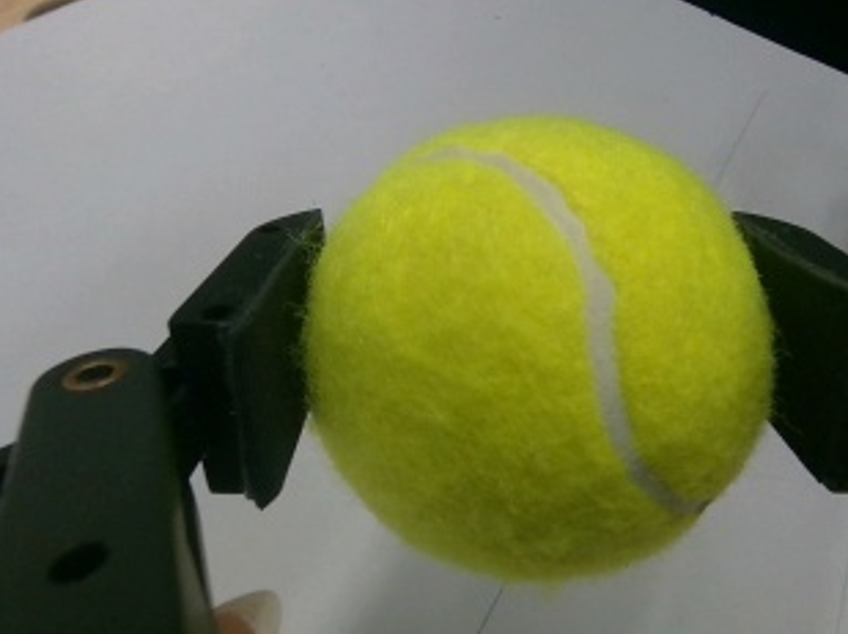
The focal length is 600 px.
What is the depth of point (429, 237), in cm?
7.7
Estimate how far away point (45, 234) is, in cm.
20.4
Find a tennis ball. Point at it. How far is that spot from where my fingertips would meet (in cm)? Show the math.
Where the fingertips would meet: pixel (511, 278), depth ≈ 10.8 cm
Tennis ball: pixel (539, 336), depth ≈ 7.1 cm
Forward = object depth - fingertip depth = 7.1 - 10.8 = -3.7 cm
Right of the fingertips ≈ 0.2 cm
Down from the fingertips ≈ 0.8 cm
Straight-line distance = √(forward² + right² + down²) = √((-3.7)² + 0.2² + 0.8²) = 3.8 cm
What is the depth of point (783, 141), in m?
0.319
